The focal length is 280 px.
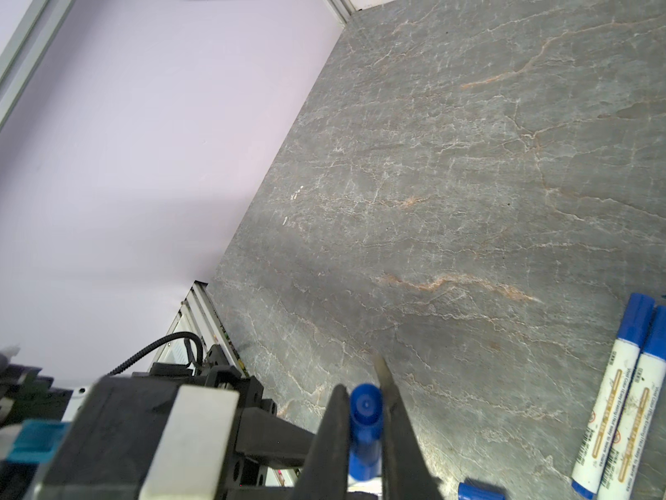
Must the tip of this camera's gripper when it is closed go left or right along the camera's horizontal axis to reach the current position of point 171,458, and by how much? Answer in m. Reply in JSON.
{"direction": "left", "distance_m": 0.059}

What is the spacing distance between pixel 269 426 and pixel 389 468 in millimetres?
128

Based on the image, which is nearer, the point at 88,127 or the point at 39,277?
the point at 88,127

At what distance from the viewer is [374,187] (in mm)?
417

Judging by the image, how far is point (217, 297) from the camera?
0.635m

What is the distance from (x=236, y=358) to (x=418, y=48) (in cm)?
58.8

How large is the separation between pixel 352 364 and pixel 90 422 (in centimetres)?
28.4

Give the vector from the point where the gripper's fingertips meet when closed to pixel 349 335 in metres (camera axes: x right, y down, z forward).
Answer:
(0.014, 0.055, 0.269)

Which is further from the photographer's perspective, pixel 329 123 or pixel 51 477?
pixel 329 123

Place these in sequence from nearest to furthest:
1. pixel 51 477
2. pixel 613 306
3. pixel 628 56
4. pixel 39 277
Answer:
1. pixel 51 477
2. pixel 613 306
3. pixel 628 56
4. pixel 39 277

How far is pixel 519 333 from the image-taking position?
0.236 meters

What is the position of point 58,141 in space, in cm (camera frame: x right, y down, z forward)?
(-45.5, -17.1, 51.9)

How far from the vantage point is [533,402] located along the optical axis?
0.711 feet

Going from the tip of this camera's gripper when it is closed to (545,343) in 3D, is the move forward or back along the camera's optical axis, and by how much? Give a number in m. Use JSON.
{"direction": "forward", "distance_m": 0.126}

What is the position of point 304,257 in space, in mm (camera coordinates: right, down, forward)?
(-44, 10, 478)

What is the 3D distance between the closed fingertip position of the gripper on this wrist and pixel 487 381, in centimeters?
20.7

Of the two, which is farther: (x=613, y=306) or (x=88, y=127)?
(x=88, y=127)

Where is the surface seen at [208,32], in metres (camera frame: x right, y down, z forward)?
(-0.236, -0.393, 0.556)

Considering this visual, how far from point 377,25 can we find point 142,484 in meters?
0.695

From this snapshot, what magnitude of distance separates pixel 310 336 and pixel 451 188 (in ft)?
0.882

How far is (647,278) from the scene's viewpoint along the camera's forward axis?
189 mm

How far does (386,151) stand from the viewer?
425mm

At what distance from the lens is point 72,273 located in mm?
599

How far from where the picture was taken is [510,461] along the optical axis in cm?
21.6

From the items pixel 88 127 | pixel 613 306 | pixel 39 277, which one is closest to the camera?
pixel 613 306

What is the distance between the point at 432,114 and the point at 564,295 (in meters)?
0.279

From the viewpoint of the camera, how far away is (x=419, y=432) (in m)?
0.270
